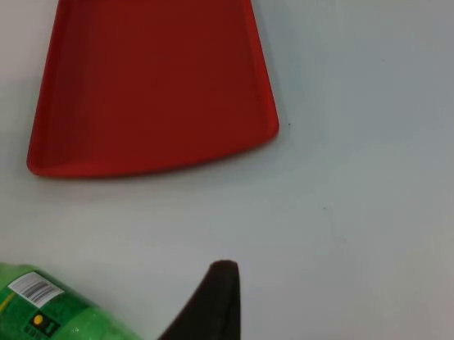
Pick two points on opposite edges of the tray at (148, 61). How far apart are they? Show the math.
Physical size ~ 25.7 cm
Opposite edges: (41, 81), (261, 47)
Size in pixels = sqrt((261 - 41)**2 + (81 - 47)**2) = 223 px
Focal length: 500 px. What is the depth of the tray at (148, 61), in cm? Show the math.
Distance from the camera = focal length * physical size / size in pixels = 500 * 25.7 / 223 = 57.6 cm
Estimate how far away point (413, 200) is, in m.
0.456
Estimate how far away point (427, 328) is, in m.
0.382
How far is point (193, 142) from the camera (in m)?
0.518
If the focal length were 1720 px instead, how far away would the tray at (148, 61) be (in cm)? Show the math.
Distance from the camera = focal length * physical size / size in pixels = 1720 * 25.7 / 223 = 198.2 cm
